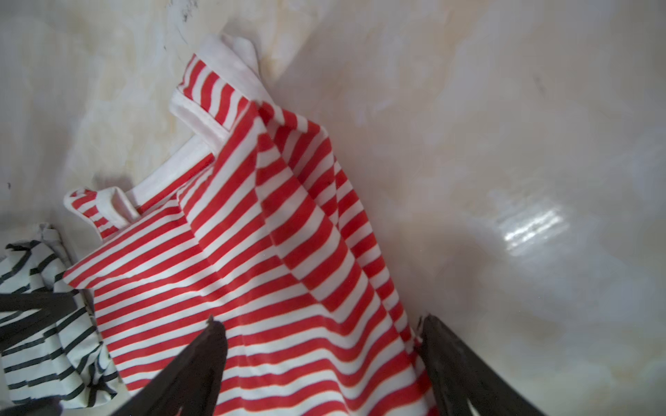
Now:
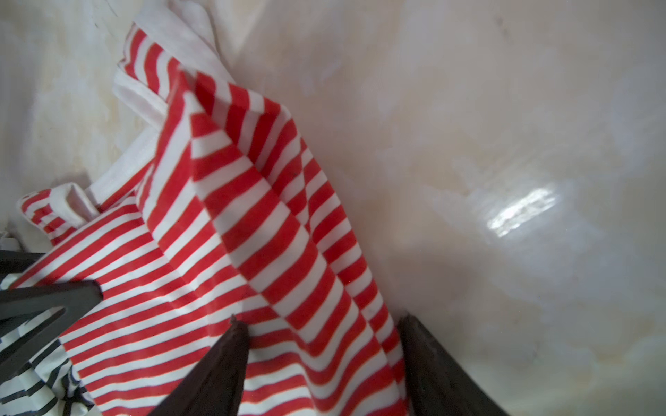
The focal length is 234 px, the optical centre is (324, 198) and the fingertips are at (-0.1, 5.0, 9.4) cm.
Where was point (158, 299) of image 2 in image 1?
[189, 292]
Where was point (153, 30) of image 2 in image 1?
[211, 61]
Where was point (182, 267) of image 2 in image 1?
[218, 263]
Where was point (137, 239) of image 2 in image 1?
[174, 238]
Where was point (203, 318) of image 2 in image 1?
[233, 309]
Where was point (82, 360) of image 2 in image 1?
[112, 349]
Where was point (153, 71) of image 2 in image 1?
[208, 94]
